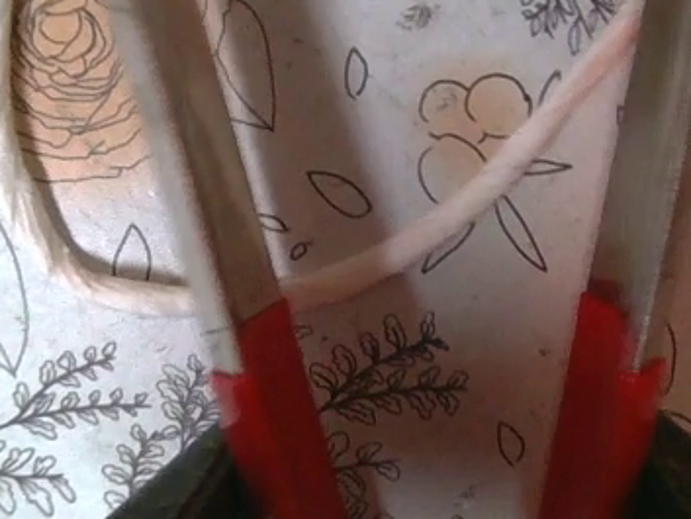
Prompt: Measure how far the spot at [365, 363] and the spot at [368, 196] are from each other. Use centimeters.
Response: About 2 cm

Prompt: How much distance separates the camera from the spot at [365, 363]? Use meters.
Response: About 0.10 m

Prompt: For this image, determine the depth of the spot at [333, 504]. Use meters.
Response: About 0.10 m

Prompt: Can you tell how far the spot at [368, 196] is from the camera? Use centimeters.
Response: About 9 cm

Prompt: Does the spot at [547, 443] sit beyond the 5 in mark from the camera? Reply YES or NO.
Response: NO

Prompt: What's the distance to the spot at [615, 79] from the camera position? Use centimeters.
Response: About 9 cm

